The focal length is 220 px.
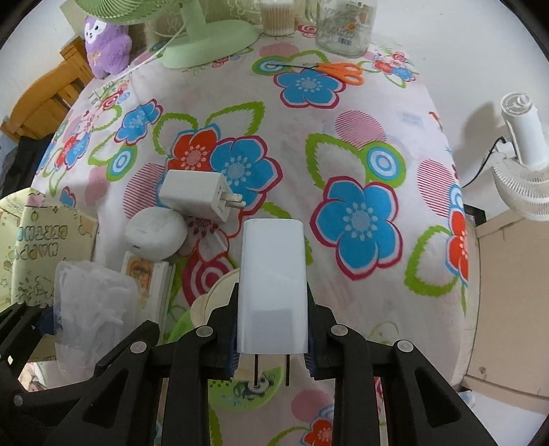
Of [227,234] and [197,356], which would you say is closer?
[197,356]

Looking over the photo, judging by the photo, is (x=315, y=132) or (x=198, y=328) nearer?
(x=198, y=328)

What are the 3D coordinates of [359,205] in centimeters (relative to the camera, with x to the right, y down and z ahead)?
(7.0, -1.5, 17.1)

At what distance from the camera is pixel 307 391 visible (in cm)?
12.8

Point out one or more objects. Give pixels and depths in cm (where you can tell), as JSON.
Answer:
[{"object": "white fan", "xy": [524, 158]}, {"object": "floral tablecloth", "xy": [343, 141], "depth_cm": 19.1}, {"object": "handled jar", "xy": [345, 25]}]

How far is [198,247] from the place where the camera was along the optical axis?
0.17 metres

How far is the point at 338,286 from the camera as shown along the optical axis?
0.500 feet

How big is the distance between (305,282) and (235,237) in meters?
0.10

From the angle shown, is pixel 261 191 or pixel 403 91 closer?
pixel 261 191

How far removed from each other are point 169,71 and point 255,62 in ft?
0.47

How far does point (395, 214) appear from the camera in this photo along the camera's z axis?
0.548 ft

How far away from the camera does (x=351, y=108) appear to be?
0.20m

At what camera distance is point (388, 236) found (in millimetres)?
162

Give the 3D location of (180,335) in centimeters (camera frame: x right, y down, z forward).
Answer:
(-7.1, 8.4, 13.9)

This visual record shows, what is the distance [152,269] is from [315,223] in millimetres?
131

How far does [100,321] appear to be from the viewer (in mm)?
85

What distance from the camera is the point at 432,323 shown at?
13.6 centimetres

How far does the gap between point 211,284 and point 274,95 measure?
0.674 ft
